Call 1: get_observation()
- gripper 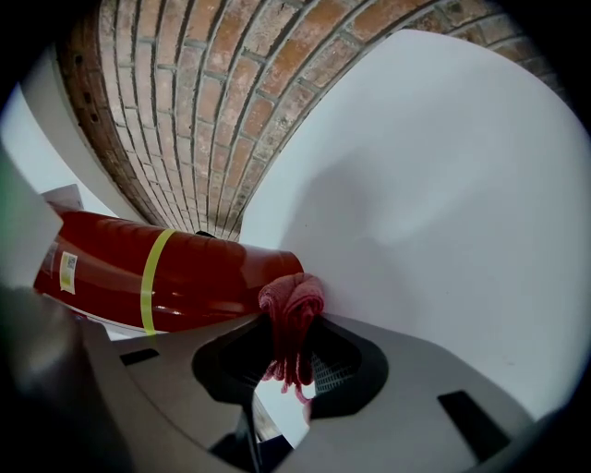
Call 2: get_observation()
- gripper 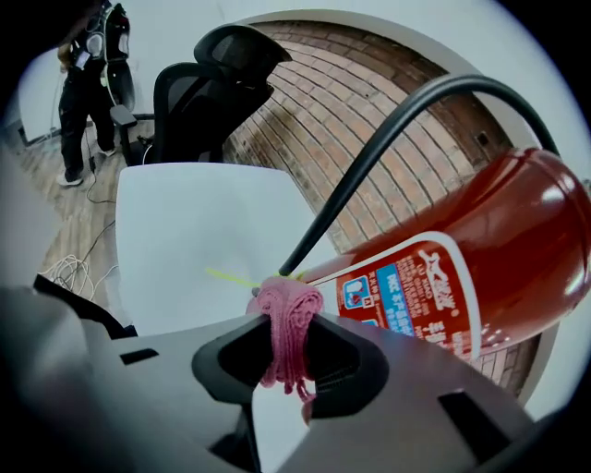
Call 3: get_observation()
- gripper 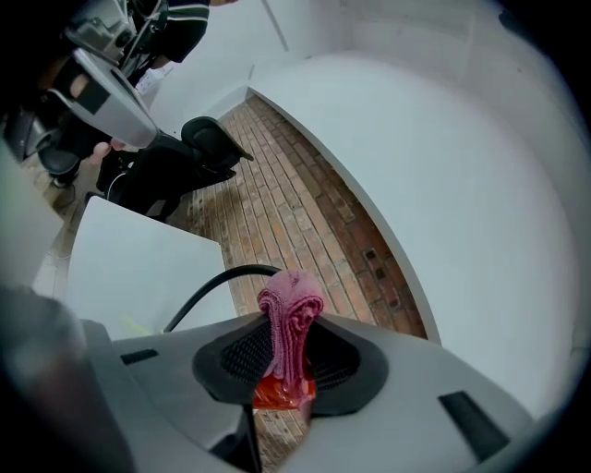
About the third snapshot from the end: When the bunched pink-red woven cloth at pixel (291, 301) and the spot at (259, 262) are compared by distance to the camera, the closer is the bunched pink-red woven cloth at pixel (291, 301).
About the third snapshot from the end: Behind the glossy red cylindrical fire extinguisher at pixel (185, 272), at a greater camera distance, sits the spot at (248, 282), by 3.2cm.
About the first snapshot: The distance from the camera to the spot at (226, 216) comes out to 76.1cm.
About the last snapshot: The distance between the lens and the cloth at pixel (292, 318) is 8.9cm.
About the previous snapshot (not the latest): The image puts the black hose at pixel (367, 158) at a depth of 8.2cm.
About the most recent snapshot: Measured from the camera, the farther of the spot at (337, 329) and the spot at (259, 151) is the spot at (259, 151).
